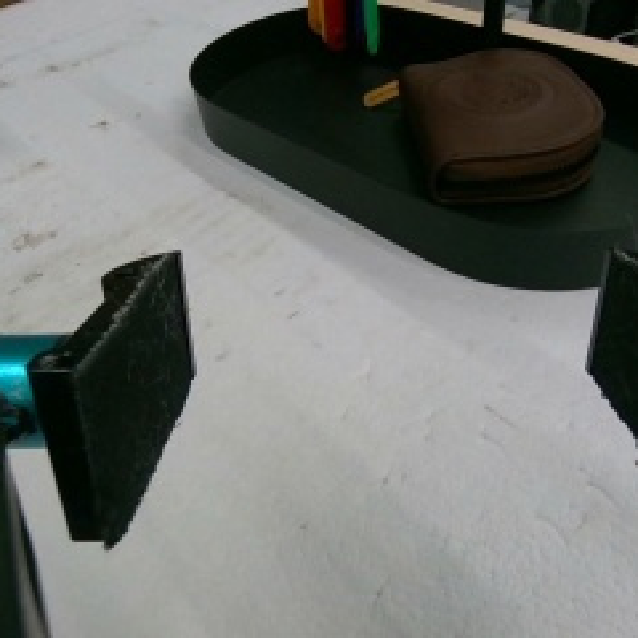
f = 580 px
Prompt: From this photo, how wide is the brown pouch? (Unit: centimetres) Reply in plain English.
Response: The estimated width of the brown pouch is 8.3 cm.

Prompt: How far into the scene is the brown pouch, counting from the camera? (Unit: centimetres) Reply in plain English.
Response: The depth of the brown pouch is 26.4 cm.

